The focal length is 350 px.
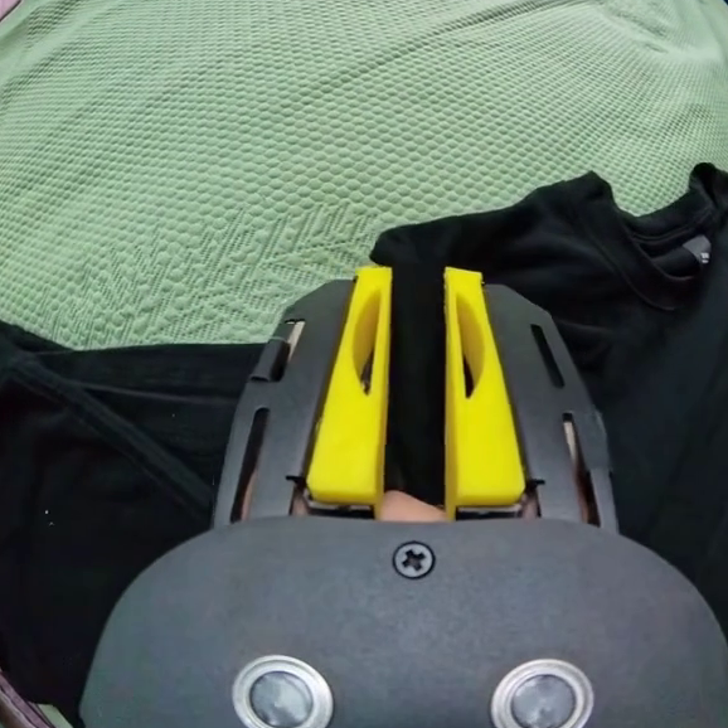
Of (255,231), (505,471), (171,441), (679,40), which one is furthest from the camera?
(679,40)

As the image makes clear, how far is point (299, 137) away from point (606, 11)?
0.48 meters

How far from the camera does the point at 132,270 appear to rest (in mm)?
184

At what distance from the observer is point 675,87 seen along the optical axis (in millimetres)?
214

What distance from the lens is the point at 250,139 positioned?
188 mm

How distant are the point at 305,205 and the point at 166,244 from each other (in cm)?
8.6

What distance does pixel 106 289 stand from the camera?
183 millimetres

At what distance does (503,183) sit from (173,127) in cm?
23.0

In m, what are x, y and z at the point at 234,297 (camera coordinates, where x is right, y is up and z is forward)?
(-0.071, 0.033, 0.185)

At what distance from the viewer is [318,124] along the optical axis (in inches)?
7.47

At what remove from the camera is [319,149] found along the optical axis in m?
0.19

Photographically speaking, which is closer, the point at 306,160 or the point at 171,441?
the point at 171,441

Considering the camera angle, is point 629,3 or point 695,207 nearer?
point 695,207

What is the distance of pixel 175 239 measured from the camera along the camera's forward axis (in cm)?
18.5

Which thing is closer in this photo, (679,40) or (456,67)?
(456,67)

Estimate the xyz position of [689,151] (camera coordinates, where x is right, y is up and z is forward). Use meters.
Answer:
(0.328, 0.200, 0.210)

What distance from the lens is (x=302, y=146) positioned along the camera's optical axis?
0.19 metres

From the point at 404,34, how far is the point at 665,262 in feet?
0.90

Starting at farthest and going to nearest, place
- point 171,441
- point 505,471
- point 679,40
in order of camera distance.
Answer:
point 679,40, point 171,441, point 505,471

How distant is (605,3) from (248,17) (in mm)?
486

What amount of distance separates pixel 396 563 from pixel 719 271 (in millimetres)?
351

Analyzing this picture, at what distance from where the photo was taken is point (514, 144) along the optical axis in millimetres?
198

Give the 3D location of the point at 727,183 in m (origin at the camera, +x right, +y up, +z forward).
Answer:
(0.355, 0.158, 0.192)
